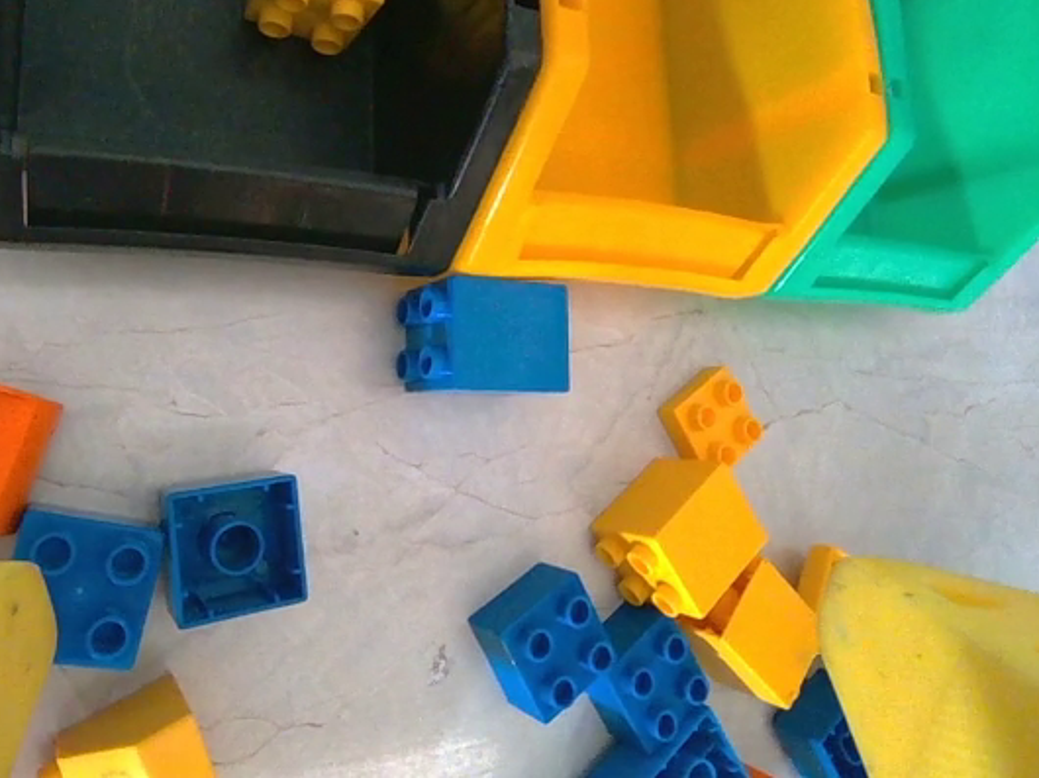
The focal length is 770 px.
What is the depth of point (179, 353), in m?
0.207
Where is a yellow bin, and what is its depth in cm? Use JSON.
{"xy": [596, 210], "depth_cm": 21.6}
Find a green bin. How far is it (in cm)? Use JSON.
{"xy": [969, 132], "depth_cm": 31.1}
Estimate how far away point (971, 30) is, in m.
0.311
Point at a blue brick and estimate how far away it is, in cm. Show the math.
Location: (485, 334)
Endpoints: (406, 335), (567, 335)
Span in pixels = 567 - 406 = 161 px
True span ~ 4.7 cm
Depth = focal length * true span / span in pixels = 770 * 4.7 / 161 = 22.5 cm
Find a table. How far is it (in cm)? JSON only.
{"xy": [302, 387], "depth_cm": 22.1}
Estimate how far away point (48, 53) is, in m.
0.200
